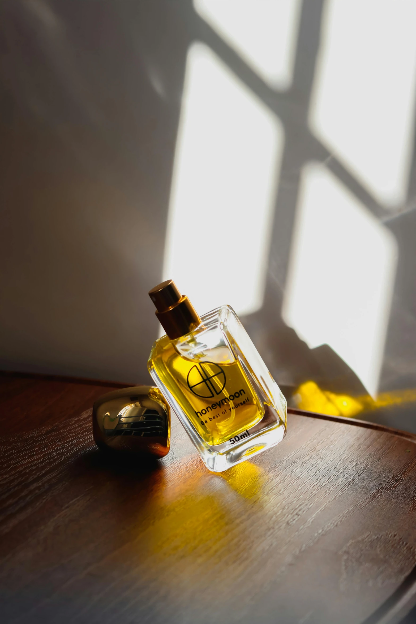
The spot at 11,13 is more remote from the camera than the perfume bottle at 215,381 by 10.9cm.
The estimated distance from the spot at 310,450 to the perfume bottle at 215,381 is 7.2cm.
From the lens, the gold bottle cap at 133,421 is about 41.8cm away.
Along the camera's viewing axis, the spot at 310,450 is 44.4cm out.
